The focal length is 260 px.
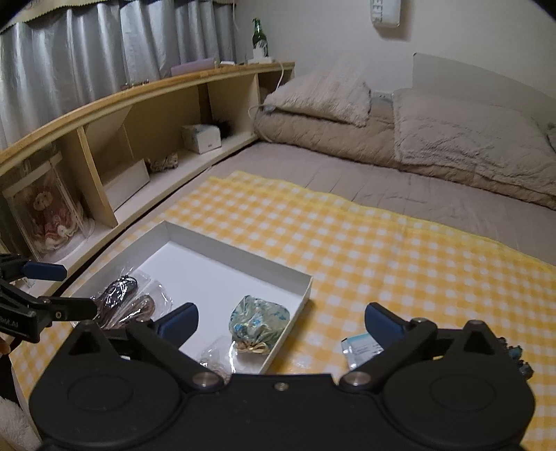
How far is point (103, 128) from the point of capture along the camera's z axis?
498 millimetres

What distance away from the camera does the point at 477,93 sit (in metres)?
0.743

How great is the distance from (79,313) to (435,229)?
0.622 m

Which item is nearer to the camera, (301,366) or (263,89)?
(301,366)

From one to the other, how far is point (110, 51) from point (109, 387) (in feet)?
3.231

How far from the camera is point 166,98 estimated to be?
77.5 centimetres

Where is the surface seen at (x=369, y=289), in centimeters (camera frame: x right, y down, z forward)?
(14.4, 8.1, 41.2)

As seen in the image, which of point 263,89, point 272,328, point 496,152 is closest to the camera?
point 272,328

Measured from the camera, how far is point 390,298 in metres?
0.391

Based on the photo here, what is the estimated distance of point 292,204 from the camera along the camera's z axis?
611 millimetres

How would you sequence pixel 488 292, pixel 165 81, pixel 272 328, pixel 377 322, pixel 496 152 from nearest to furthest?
pixel 377 322
pixel 272 328
pixel 488 292
pixel 165 81
pixel 496 152

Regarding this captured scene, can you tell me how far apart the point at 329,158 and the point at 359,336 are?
0.656 metres

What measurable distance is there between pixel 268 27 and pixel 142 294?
51.44 inches

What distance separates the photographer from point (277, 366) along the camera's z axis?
1.028 ft

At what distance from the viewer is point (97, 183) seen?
0.437 m

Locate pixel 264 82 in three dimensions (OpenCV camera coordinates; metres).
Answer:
(-0.080, -0.664, 0.941)

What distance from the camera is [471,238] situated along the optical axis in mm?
473

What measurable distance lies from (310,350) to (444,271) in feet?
0.957

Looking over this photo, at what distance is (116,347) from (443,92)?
1270 mm

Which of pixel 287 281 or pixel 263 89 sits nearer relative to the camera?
pixel 287 281

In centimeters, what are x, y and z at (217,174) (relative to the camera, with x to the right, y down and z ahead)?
(-19.6, -19.6, 73.4)

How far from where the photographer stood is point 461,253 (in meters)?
0.444
